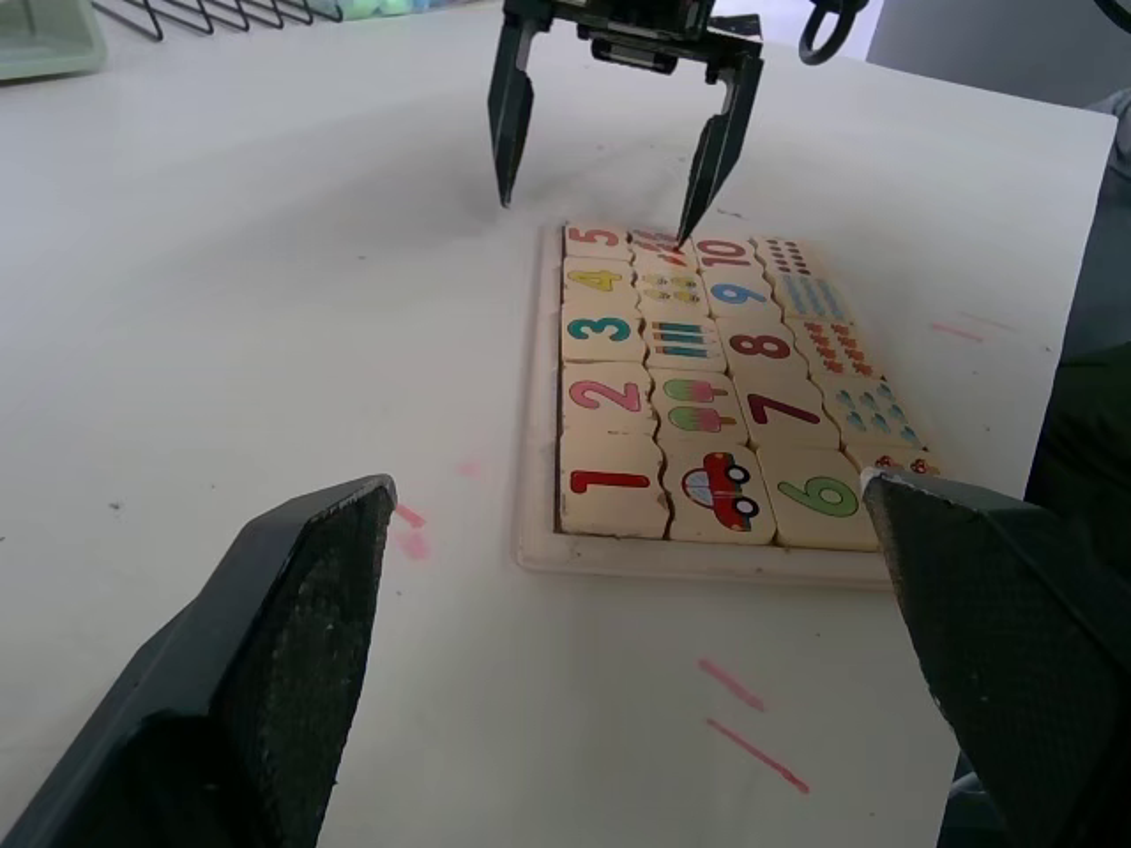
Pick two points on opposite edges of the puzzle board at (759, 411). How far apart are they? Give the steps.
Physical span ≈ 12.4 cm
Opposite edges: (530, 393), (921, 425)
Apparent span = √((921 - 530)² + (425 - 393)²) = 392 px
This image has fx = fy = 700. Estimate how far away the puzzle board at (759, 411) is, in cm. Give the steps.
Depth = focal length × physical span / apparent span = 700 × 12.4 / 392 = 22.1 cm
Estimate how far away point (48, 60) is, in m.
0.397
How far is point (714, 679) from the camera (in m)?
0.149
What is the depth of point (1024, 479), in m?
0.210
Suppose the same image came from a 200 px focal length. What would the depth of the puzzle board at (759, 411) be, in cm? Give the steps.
Depth = focal length × physical span / apparent span = 200 × 12.4 / 392 = 6.3 cm
